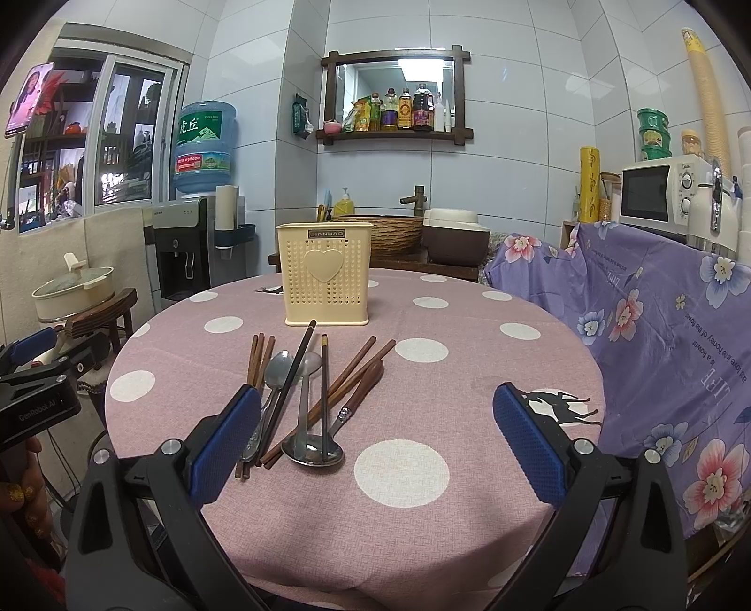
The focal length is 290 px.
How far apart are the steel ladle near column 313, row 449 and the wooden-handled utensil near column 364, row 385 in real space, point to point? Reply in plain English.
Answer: Somewhere around 10.4 cm.
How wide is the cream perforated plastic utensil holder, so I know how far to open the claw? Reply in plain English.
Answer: 12.9 cm, roughly.
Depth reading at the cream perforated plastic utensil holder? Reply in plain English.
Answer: Close to 42.1 cm.
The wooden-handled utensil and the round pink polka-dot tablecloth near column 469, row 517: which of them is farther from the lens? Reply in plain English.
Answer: The wooden-handled utensil lies farther out.
